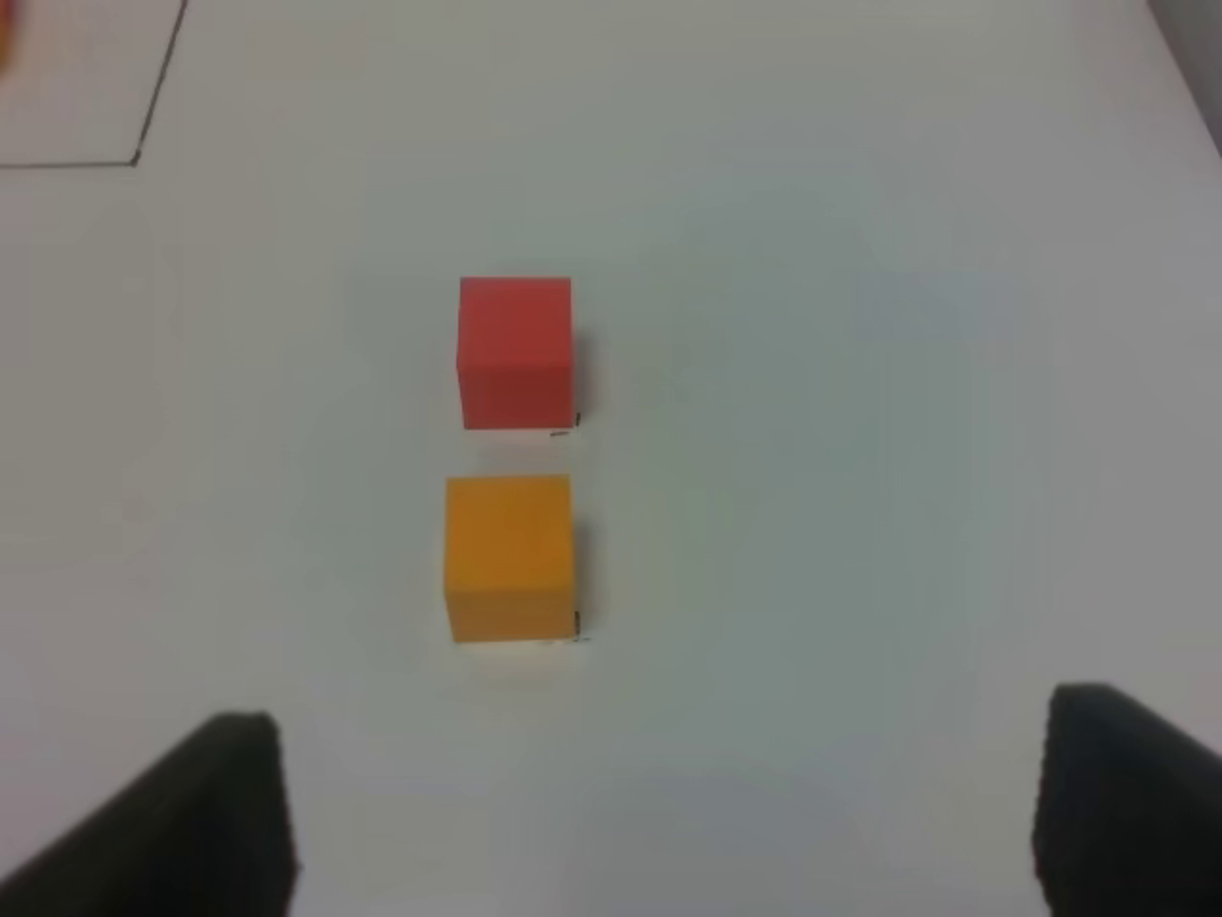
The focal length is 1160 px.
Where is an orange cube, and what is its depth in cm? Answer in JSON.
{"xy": [510, 556], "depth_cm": 36.4}
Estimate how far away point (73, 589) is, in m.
0.395
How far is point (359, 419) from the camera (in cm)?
44.1
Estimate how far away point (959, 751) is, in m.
0.373
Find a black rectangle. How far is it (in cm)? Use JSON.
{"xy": [69, 86], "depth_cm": 54.5}
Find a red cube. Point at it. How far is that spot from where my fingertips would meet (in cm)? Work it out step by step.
Where the fingertips would meet: at (638, 750), depth ~ 12.0 cm
Red cube: at (518, 348), depth ~ 41.2 cm
Forward = object depth - fingertip depth = 41.2 - 12.0 = 29.2 cm
Right of the fingertips ~ -3.7 cm
Down from the fingertips ~ -7.0 cm
Distance = sqrt(forward**2 + right**2 + down**2) = sqrt(29.2**2 + (-3.7)**2 + (-7.0)**2) = 30.3 cm
